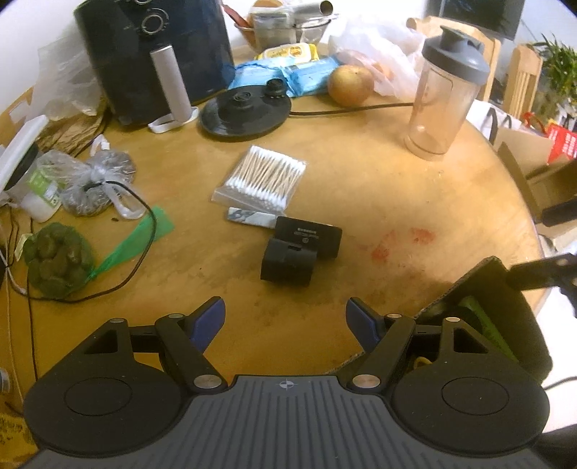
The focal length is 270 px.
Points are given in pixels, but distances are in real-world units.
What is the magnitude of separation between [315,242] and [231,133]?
215 millimetres

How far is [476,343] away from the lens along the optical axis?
0.218ft

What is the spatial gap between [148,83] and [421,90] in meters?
0.414

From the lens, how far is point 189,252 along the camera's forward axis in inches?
11.55

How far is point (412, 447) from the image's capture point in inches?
1.46

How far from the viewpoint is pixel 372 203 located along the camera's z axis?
0.315 m

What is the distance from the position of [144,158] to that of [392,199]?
37.7 cm

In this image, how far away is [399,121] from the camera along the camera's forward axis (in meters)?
0.396

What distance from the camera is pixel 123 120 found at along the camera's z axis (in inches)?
15.49

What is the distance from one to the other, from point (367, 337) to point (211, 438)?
3.38 inches

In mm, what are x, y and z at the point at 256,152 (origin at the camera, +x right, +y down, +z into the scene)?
(-37, -112, 327)

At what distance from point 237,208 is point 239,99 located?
199 millimetres

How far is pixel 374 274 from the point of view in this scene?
273mm

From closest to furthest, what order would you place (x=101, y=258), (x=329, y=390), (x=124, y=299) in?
(x=329, y=390) → (x=124, y=299) → (x=101, y=258)

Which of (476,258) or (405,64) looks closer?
(476,258)

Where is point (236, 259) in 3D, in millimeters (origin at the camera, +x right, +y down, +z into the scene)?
(-54, 20, 287)

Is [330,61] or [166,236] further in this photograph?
[330,61]

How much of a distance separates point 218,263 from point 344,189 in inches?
6.91

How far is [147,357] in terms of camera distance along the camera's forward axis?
22.6 centimetres

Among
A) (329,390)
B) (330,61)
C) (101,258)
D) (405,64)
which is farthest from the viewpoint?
(330,61)

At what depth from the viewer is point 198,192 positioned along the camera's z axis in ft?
1.097

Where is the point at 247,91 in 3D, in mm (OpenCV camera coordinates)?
(-63, -241, 383)

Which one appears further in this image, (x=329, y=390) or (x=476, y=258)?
(x=476, y=258)
